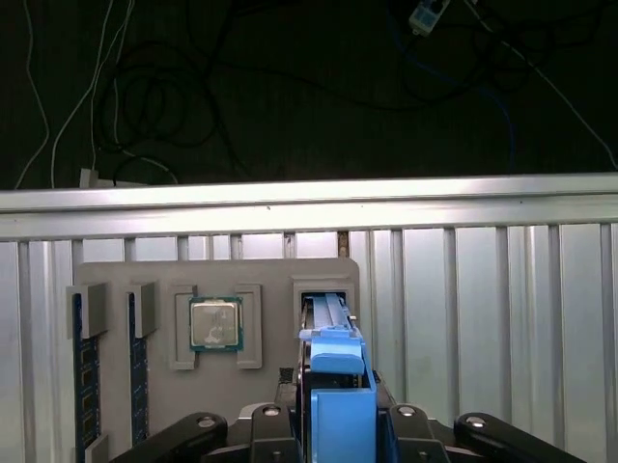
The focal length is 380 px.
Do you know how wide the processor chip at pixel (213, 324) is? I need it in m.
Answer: Looks like 0.036 metres.
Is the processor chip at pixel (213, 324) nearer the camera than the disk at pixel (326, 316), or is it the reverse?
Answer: The disk is in front.
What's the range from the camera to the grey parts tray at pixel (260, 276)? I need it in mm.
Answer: Looks like 278 millimetres.
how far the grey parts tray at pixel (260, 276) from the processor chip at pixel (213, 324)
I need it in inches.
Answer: It comes to 1.8 inches.
